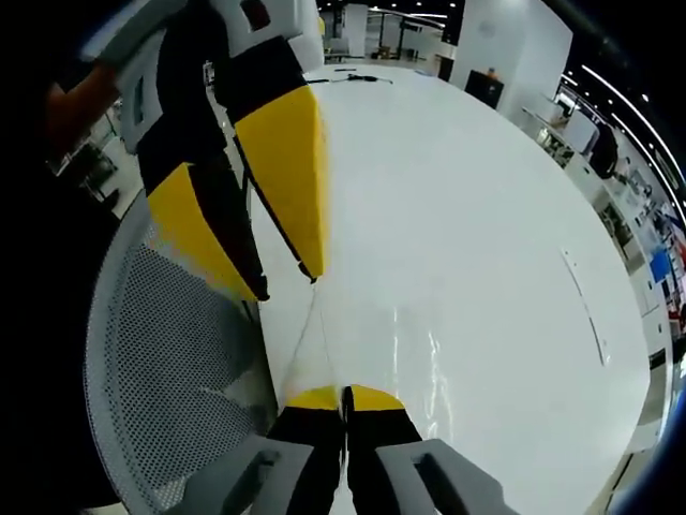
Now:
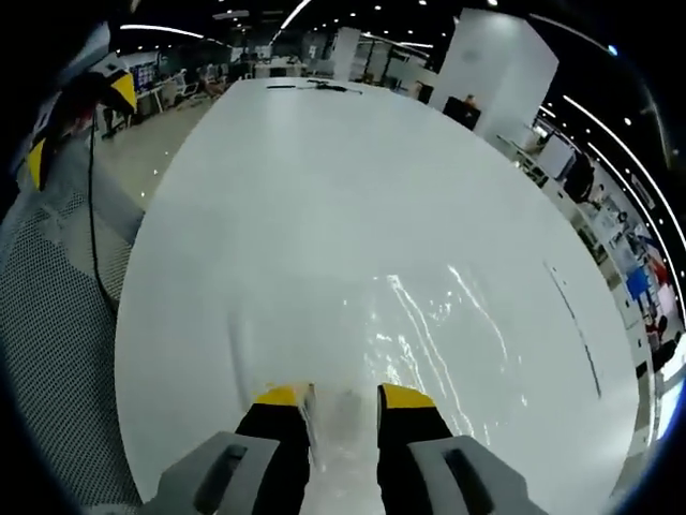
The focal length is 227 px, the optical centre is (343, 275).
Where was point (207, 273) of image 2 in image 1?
[330, 267]
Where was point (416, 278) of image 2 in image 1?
[460, 263]
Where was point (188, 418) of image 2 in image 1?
[334, 362]
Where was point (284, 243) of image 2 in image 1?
[377, 243]
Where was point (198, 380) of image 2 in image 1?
[340, 336]
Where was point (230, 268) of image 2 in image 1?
[346, 263]
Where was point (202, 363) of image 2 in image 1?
[341, 325]
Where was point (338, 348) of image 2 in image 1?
[420, 308]
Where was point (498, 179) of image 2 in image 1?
[522, 167]
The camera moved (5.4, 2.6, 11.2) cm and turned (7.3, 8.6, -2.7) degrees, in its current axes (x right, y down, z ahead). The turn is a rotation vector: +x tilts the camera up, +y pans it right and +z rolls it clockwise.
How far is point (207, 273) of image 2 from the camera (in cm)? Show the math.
Same point in image 1: (330, 267)
Lens distortion: too large to triangulate
Estimated depth ≈ 16.4 cm
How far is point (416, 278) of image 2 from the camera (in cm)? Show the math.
Same point in image 1: (460, 263)
Lens distortion: too large to triangulate
Estimated depth ≈ 20.3 cm
